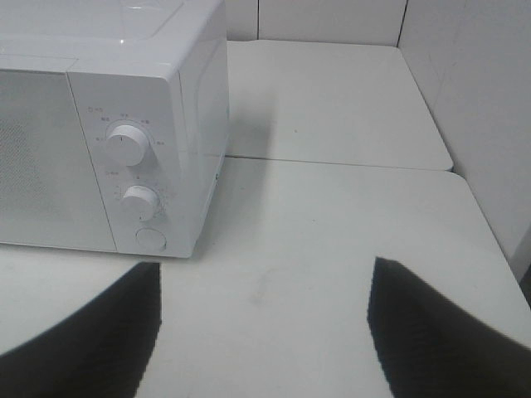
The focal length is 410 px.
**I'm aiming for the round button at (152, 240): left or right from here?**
left

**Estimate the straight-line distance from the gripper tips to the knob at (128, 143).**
0.315 metres

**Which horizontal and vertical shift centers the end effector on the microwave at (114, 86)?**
0.133 metres to the left and 0.018 metres up

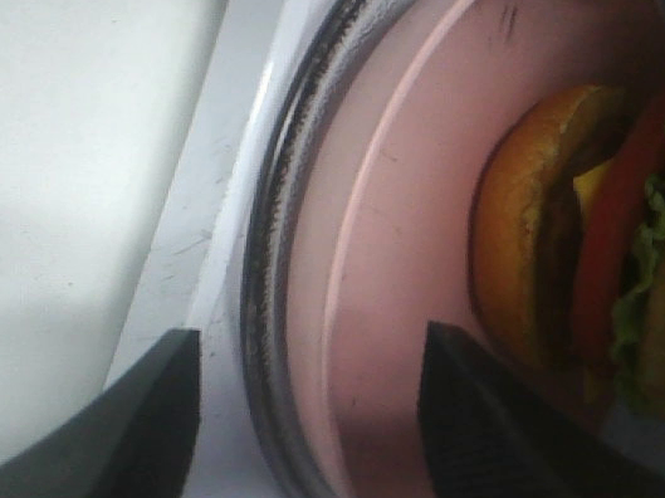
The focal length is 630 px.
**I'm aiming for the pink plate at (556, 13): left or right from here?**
right

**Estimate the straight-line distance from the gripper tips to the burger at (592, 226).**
0.108 metres

